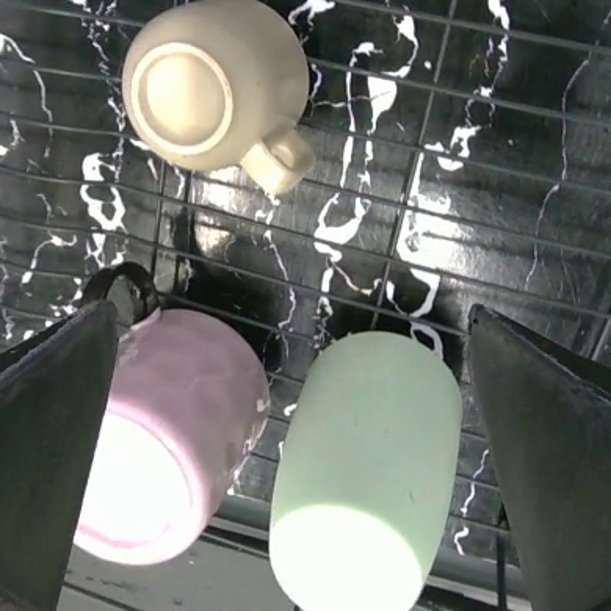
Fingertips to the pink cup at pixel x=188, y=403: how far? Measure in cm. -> 11.7
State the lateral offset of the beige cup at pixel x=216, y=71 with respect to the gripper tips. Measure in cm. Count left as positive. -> 2.5
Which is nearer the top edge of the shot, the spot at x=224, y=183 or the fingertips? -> the spot at x=224, y=183
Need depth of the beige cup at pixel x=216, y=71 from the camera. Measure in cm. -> 21.1
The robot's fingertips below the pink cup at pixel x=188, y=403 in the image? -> no
